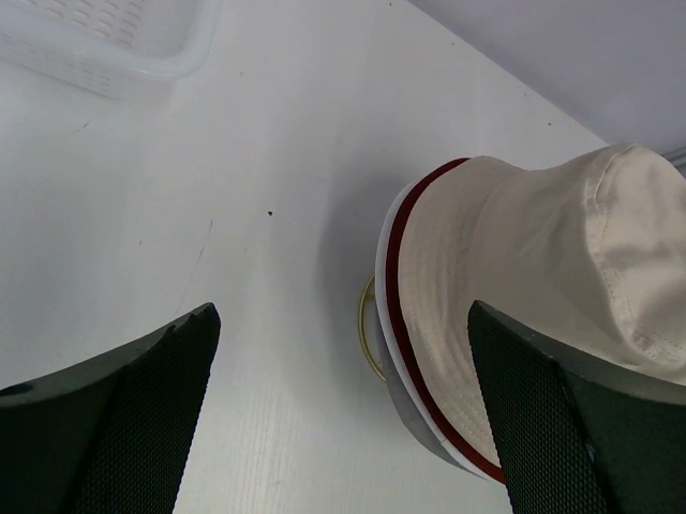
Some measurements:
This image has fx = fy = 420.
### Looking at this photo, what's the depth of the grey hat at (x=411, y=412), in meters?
Roughly 0.297m

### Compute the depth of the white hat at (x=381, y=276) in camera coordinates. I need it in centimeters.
Roughly 30.6cm

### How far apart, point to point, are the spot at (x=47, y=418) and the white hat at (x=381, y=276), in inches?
Roughly 9.9in

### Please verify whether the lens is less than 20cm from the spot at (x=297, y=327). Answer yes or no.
No

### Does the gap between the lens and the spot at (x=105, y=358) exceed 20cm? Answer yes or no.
No

